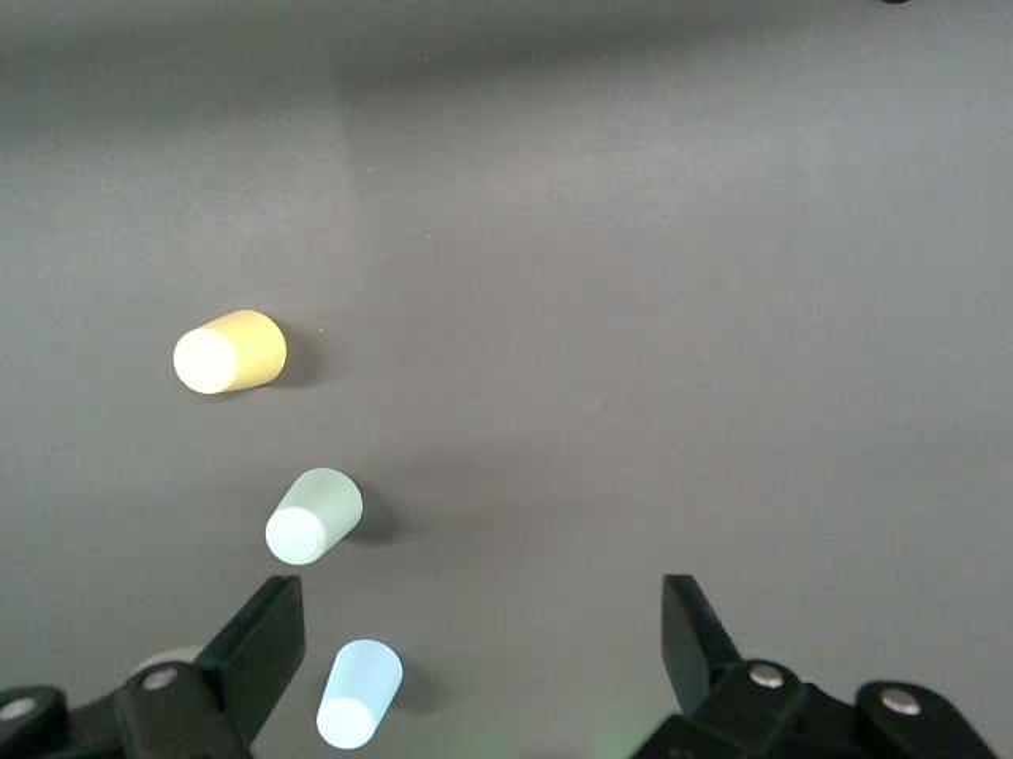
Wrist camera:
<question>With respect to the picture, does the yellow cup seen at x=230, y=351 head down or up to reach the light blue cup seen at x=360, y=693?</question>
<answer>Down</answer>
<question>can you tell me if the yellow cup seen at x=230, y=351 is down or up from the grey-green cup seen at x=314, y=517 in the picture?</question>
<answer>Up</answer>
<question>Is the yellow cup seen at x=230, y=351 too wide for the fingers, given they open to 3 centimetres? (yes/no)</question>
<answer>Yes</answer>
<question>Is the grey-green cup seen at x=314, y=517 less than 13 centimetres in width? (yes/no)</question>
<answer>Yes</answer>
